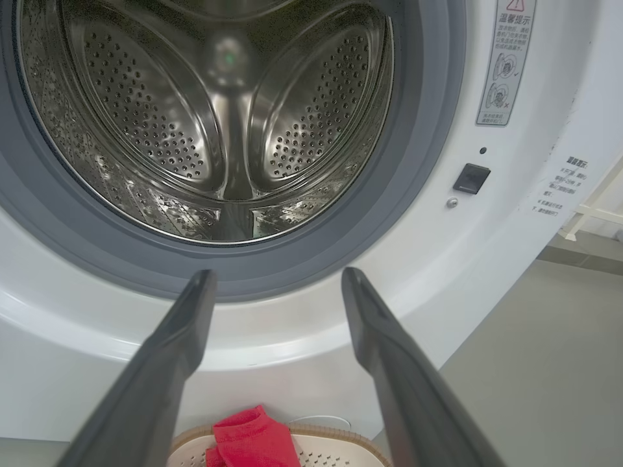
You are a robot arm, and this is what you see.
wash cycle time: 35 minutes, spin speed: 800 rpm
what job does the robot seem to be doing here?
it looks like it's doing laundry, either loading or unloading the washer.
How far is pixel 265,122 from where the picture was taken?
56.1 centimeters
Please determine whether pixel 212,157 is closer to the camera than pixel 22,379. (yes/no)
no
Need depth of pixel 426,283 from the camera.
30.9 centimeters
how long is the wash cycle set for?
the wash cycle is set for 35 minutes.
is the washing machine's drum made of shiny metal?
yes, the drum is shiny metal with lots of small holes.
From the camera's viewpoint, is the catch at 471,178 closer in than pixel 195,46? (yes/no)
yes
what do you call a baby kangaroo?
a joey
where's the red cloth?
it's in the basket in front of the washing machine.
